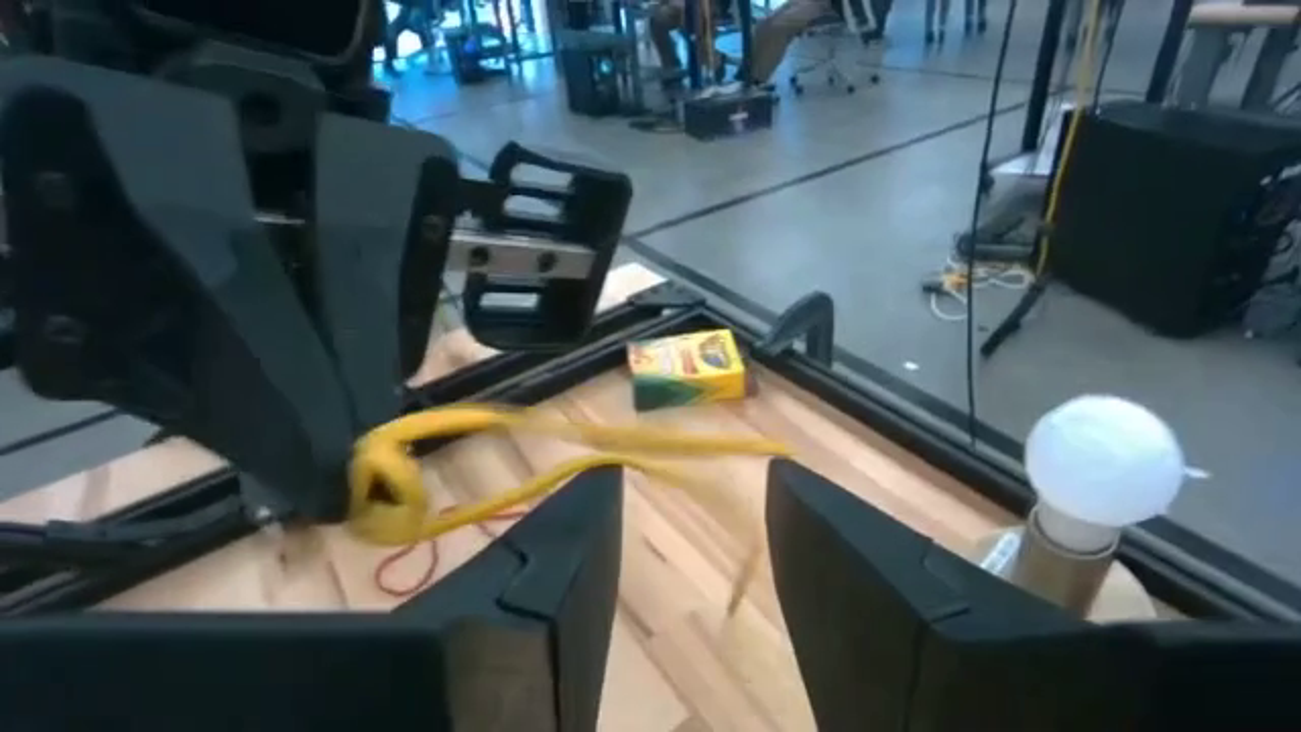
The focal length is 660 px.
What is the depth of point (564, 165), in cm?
16.8
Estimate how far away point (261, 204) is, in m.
0.136
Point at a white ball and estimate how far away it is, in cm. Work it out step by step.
Location: (1104, 456)
Edge pixels: (1077, 516), (1133, 403)
Apparent span = √((1133 − 1077)² + (516 − 403)²) = 126 px
Actual span ≈ 5.5 cm
Depth = focal length × actual span / apparent span = 660 × 5.5 / 126 = 28.8 cm
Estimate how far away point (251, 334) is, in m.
0.093
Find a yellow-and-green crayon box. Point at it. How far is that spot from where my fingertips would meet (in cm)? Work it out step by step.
Where the fingertips would meet: pixel (708, 481), depth ≈ 10.9 cm
Yellow-and-green crayon box: pixel (688, 367), depth ≈ 56.9 cm
Forward = object depth − fingertip depth = 56.9 − 10.9 = 46.0 cm
Right of the fingertips ≈ 2.7 cm
Down from the fingertips ≈ -2.1 cm
Total distance = √(forward² + right² + down²) = √(46.0² + 2.7² + (-2.1)²) = 46.1 cm
